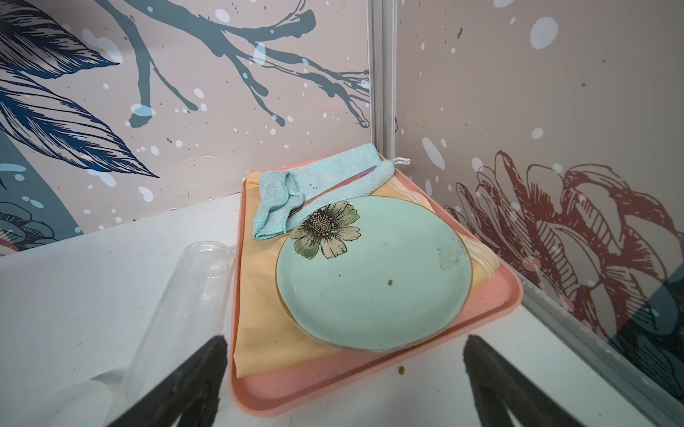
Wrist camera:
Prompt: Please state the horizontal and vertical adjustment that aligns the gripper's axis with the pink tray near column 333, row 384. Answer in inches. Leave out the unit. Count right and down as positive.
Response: (-0.3, 4.0)

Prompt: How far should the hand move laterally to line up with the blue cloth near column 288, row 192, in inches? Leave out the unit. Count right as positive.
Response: -3.5

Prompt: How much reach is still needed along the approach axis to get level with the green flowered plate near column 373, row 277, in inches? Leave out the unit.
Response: 5.1

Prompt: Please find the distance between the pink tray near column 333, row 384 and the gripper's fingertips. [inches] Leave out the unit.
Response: 4.4

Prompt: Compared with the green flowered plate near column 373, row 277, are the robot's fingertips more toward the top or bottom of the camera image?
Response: bottom

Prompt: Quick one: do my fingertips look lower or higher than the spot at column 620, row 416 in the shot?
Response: higher

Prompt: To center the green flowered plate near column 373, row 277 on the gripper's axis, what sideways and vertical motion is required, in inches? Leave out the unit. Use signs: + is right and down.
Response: (1.2, 3.1)

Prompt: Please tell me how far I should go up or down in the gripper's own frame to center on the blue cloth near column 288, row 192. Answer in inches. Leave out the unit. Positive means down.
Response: 2.3

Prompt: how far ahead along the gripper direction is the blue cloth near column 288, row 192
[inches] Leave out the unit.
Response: 11.4

